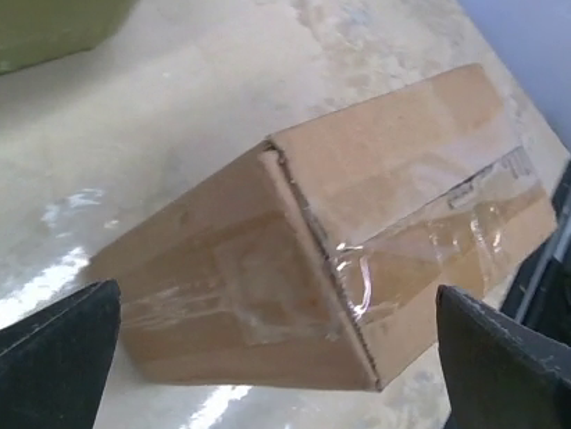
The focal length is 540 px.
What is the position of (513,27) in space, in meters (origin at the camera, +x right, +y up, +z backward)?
(0.341, 0.280, -0.788)

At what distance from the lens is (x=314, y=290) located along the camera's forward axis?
0.199 metres

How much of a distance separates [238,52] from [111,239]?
224 mm

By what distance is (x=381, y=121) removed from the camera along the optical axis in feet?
0.754

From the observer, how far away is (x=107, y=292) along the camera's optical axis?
0.141m

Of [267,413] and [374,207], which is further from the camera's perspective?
[267,413]

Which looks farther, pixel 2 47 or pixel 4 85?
pixel 4 85

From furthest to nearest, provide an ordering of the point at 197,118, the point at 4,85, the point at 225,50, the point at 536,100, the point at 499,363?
the point at 536,100
the point at 225,50
the point at 197,118
the point at 4,85
the point at 499,363

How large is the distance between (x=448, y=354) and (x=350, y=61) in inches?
19.74

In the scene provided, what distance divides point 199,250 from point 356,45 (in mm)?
428

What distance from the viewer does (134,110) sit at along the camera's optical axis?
427 mm

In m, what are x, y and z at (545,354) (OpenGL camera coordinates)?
(0.045, -0.024, -0.092)

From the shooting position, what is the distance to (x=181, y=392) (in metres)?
0.373

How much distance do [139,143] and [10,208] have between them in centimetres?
10.6

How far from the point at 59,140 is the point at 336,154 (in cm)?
25.5

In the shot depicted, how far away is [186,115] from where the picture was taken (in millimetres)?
452

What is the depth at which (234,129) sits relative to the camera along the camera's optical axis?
18.61 inches

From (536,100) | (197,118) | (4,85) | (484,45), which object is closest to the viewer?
(4,85)

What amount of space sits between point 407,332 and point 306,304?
0.133ft

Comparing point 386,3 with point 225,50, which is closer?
point 225,50

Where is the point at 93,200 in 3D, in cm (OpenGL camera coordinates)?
(-13.5, 1.0, -38.6)

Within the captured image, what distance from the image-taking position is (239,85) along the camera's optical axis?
0.494 metres

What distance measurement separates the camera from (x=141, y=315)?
327 millimetres
